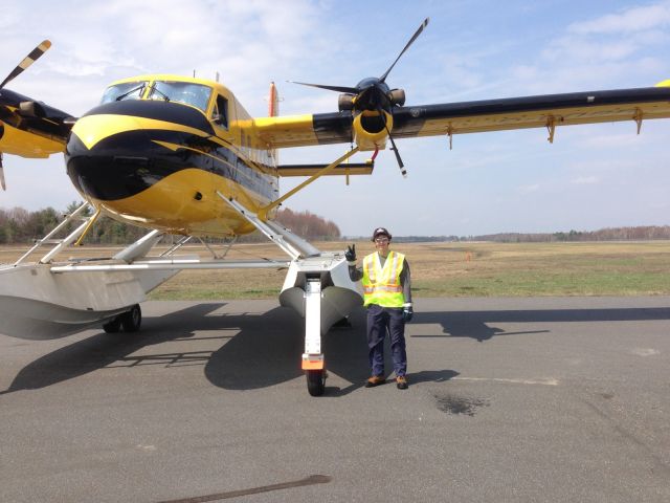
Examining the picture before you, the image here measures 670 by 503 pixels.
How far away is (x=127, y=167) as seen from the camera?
501 cm

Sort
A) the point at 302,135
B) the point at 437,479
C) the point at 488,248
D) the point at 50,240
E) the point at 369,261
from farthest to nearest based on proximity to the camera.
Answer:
1. the point at 488,248
2. the point at 302,135
3. the point at 50,240
4. the point at 369,261
5. the point at 437,479

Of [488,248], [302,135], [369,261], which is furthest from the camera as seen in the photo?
[488,248]

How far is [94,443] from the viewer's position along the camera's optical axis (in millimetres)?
3811

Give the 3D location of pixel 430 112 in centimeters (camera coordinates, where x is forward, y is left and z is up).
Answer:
(825, -172, 249)

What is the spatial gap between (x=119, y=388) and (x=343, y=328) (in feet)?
14.6

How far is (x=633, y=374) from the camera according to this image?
5590 millimetres

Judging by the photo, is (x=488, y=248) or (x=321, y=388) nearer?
(x=321, y=388)

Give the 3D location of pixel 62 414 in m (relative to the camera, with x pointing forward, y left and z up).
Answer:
(4.51, 2.67, -1.60)

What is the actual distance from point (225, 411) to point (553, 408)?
10.5 ft

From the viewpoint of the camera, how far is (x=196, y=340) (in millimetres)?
8062

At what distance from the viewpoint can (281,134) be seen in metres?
8.75

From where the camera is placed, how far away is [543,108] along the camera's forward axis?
322 inches

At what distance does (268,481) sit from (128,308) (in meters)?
6.06

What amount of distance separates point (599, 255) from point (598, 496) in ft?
127

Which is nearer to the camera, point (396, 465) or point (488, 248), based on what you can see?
point (396, 465)

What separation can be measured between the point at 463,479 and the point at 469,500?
26 centimetres

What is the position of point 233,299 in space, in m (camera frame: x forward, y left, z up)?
(13.69, 3.00, -1.42)

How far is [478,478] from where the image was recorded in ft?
10.4

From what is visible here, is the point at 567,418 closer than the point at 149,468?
No

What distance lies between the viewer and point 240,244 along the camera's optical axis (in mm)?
67562

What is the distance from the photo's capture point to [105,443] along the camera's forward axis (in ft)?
12.5

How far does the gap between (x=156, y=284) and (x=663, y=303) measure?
1180cm
